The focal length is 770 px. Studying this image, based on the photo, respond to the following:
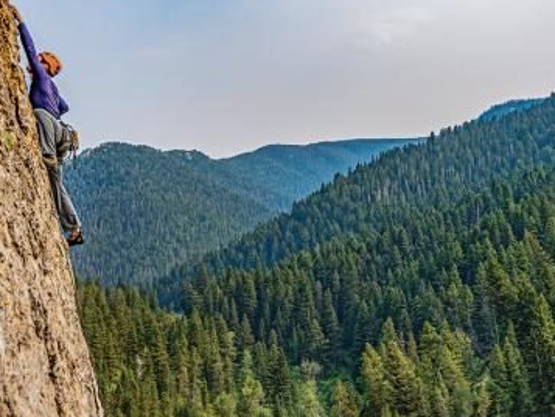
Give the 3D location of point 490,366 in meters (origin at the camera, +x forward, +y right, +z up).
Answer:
(75.35, 20.43, -15.06)

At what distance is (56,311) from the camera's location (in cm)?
1018

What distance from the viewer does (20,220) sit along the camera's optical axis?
9288 mm

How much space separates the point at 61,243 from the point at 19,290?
10.3 ft

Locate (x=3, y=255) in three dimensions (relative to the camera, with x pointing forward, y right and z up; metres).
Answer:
(8.39, -3.01, -0.51)

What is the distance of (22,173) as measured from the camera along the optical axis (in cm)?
986

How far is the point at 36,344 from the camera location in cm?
891

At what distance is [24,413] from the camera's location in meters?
7.85

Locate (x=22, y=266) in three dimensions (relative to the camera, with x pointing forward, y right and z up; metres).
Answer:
(8.97, -3.00, -0.68)

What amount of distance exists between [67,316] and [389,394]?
59973 millimetres

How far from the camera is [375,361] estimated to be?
75.9 m

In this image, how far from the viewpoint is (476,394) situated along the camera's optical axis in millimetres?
67744

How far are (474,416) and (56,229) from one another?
59.3m

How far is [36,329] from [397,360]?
62.6 metres

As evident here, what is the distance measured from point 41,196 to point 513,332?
69.2 metres

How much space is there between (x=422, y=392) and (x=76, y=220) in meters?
58.9

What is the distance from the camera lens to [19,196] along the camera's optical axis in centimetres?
944

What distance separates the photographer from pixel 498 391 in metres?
65.2
